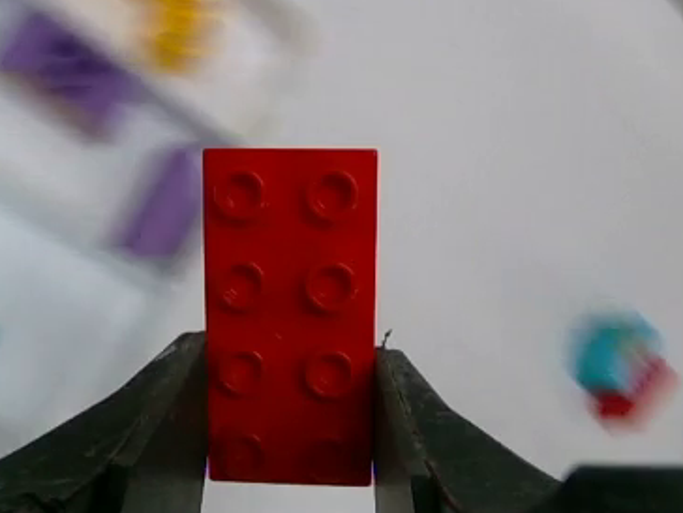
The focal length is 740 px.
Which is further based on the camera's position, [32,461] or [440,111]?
[440,111]

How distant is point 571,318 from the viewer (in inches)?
21.33

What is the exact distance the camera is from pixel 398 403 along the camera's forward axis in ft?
0.352

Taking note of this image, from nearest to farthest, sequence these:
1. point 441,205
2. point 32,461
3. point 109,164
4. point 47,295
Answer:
1. point 32,461
2. point 47,295
3. point 109,164
4. point 441,205

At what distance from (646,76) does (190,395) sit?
0.610 meters

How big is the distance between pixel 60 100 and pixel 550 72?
1.221 feet

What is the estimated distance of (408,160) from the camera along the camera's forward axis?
0.471m

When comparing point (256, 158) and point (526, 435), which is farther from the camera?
point (526, 435)

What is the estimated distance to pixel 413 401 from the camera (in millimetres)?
108

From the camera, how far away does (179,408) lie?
0.108m

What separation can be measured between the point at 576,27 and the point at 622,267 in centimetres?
19.1

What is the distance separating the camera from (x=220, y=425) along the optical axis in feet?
0.446

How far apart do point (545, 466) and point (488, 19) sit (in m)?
0.315

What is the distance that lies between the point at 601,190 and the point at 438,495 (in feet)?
1.788

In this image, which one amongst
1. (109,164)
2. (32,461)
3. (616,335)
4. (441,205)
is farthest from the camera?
(616,335)

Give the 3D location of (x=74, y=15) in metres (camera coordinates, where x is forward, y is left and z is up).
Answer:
(0.353, 0.129, 0.116)

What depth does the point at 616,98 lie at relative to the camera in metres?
0.603

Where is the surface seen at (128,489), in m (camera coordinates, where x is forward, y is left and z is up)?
(0.078, 0.023, -0.025)

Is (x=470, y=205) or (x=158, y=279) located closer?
(x=158, y=279)

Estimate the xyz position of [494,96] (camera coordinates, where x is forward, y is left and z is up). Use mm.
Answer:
(523, -107, 112)

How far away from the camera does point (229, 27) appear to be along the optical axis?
402 mm

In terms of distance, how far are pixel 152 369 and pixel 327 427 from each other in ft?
0.113

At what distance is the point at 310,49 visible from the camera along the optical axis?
43.8cm
